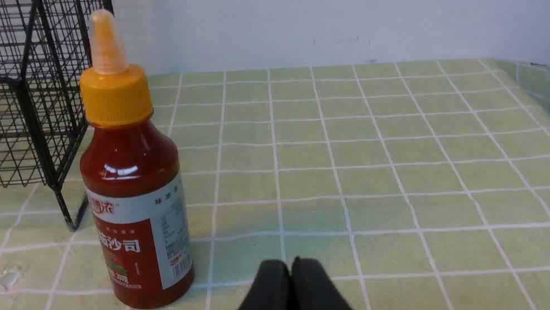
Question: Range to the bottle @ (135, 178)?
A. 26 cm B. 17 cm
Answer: A. 26 cm

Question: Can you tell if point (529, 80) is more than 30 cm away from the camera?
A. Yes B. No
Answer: A. Yes

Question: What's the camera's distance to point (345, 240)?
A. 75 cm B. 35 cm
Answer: B. 35 cm

